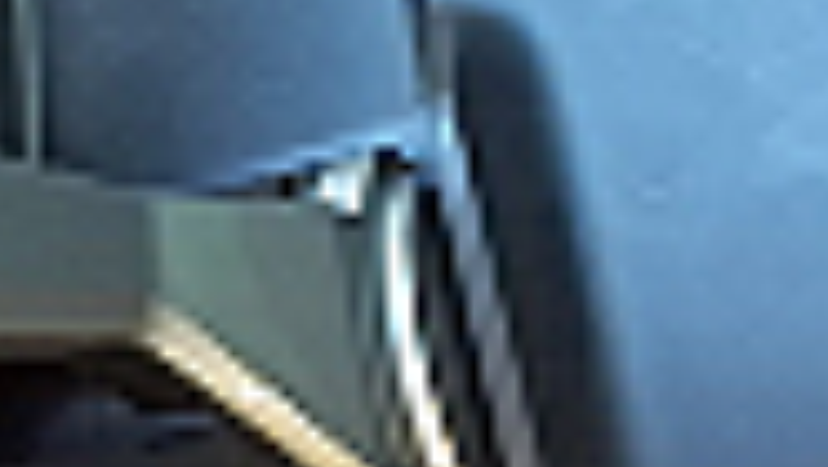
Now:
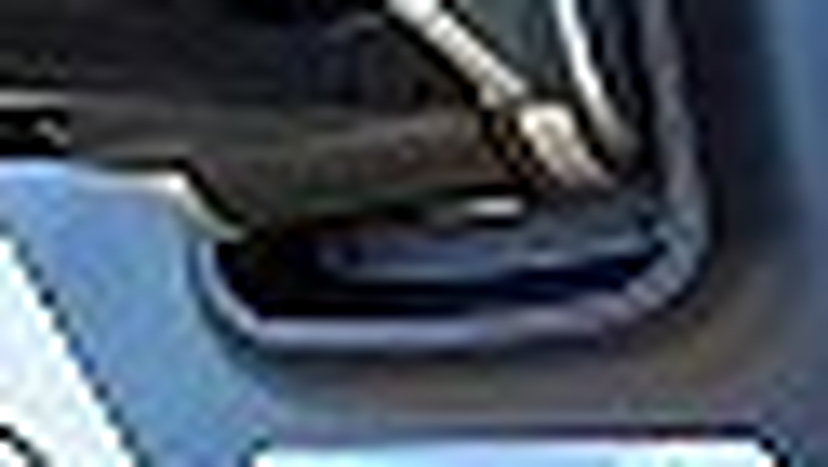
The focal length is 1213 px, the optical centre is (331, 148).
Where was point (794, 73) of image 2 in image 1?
[647, 421]
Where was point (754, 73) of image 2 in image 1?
[604, 421]
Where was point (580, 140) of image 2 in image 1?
out of view
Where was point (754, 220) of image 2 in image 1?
out of view
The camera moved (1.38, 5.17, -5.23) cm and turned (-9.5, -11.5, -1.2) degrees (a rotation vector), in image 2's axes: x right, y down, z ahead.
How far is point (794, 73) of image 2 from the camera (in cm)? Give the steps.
In image 1: (647, 421)
Lens distortion: small
Without the rotation = (647, 421) rotated by (9.5, 11.5, 1.2) degrees = (910, 237)
Disparity in y = 237 - 73 = 164 px
Pixels from centre = 237 - 148 = 89 px
Depth = (focal length * move down - pixels from centre * move ahead) / disparity = (1213 * 5.17 - 89 * (-5.23)) / 164 = (6271.21 - (-465.47)) / 164 = 6736.68 / 164 = 41.1 cm
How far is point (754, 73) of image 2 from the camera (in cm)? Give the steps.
In image 1: (604, 421)
Lens distortion: small
Without the rotation = (604, 421) rotated by (9.5, 11.5, 1.2) degrees = (862, 235)
Disparity in y = 235 - 73 = 162 px
Pixels from centre = 235 - 148 = 87 px
Depth = (focal length * move down - pixels from centre * move ahead) / disparity = (1213 * 5.17 - 87 * (-5.23)) / 162 = (6271.21 - (-455.01)) / 162 = 6726.22 / 162 = 41.5 cm
